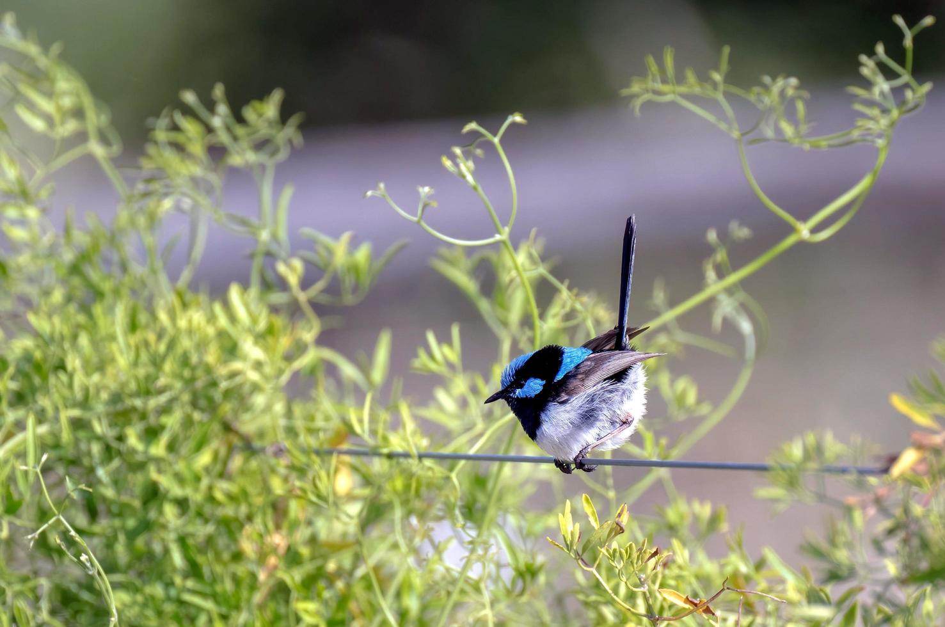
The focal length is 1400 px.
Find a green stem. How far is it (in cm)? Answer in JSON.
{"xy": [778, 246], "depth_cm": 61.6}
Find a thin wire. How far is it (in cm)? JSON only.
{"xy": [614, 462], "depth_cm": 55.7}
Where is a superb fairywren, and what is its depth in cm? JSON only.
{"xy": [582, 387], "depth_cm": 64.9}
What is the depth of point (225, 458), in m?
0.668
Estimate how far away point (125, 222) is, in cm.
74.6
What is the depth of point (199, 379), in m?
0.655
